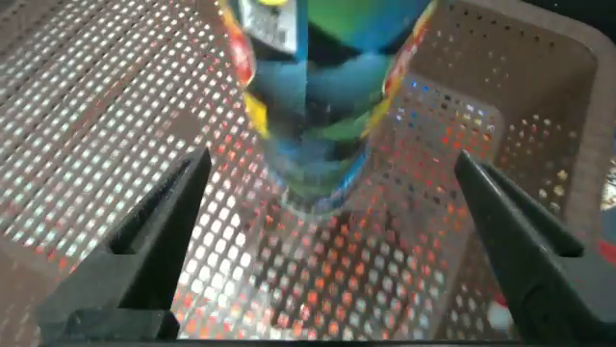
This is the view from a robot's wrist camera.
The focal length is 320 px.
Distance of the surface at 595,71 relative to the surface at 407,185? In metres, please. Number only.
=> 0.154
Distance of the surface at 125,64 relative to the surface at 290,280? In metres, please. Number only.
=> 0.250
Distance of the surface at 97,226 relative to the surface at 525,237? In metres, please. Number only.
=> 0.282
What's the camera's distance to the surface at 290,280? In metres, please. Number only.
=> 0.241
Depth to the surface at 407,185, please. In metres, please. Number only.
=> 0.265
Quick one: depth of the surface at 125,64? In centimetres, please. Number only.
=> 29.5
